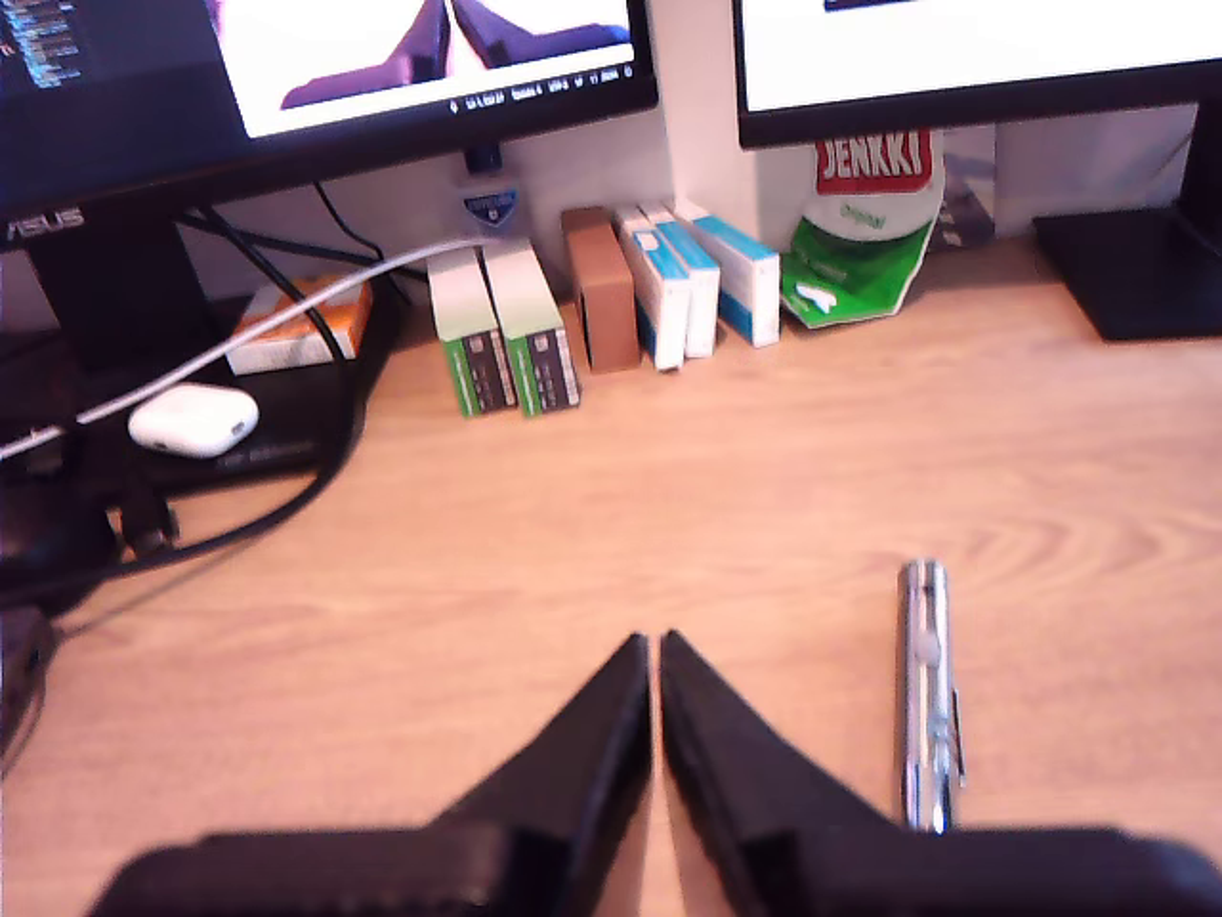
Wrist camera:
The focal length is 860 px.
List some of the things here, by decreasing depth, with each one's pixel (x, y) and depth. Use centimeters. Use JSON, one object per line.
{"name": "green white candy bag", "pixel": [863, 234], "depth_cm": 53.5}
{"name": "blue white box", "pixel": [749, 300], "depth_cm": 49.1}
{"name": "brown box", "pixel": [602, 279], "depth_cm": 47.4}
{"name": "blue white box", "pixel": [703, 272], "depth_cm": 47.3}
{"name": "blue white box", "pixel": [663, 287], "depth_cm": 46.8}
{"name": "green white box", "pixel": [468, 329], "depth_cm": 44.9}
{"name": "green white box", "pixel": [539, 356], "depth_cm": 44.5}
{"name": "black computer monitor", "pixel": [808, 69], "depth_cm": 43.1}
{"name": "black computer monitor", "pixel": [119, 119], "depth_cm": 40.5}
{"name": "silver pen", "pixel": [932, 755], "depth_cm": 24.2}

